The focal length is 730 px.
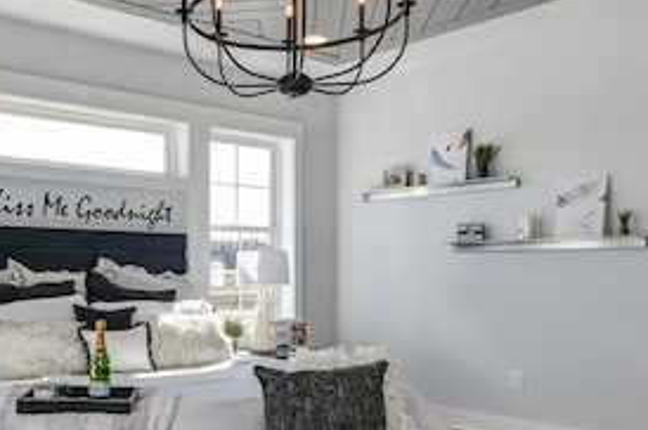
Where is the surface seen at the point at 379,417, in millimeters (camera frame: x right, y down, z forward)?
(204, 798, 2914)

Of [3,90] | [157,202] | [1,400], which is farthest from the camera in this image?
[157,202]

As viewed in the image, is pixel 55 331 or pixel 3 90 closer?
pixel 55 331

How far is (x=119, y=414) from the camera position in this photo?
2.53 metres

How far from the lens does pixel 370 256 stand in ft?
20.7

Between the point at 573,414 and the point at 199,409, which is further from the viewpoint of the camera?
the point at 573,414

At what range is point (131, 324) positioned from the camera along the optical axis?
3.84 meters

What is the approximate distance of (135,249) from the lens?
491 cm

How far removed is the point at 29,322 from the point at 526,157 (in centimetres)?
357

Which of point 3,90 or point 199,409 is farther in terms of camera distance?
point 3,90

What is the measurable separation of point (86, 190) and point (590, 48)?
11.2 ft

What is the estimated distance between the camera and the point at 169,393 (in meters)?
2.76

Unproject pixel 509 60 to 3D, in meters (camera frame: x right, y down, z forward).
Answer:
(1.26, -1.08, 5.56)

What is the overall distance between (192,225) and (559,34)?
2.81 m

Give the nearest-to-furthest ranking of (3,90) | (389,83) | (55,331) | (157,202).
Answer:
(55,331)
(3,90)
(157,202)
(389,83)

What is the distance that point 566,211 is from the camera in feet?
17.0

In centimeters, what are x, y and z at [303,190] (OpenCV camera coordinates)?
(-20, -20, 633)

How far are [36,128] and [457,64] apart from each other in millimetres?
3146

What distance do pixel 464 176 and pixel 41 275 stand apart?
10.4ft

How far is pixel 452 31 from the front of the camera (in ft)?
17.2

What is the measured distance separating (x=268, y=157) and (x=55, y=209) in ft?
7.04

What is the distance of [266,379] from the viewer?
2892 millimetres

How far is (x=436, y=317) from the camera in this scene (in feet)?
19.1
